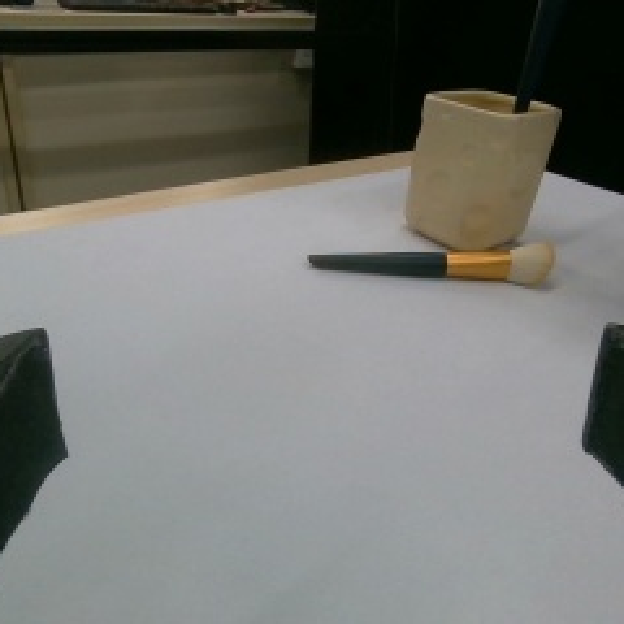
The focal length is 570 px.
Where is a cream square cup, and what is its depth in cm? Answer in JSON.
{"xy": [484, 144], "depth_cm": 39.9}
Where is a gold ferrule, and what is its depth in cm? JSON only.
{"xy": [474, 266], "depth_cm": 40.1}
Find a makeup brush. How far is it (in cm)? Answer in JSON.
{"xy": [518, 266], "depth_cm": 39.8}
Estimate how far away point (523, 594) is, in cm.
19.9
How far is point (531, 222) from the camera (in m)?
0.518
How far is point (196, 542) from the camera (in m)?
0.208
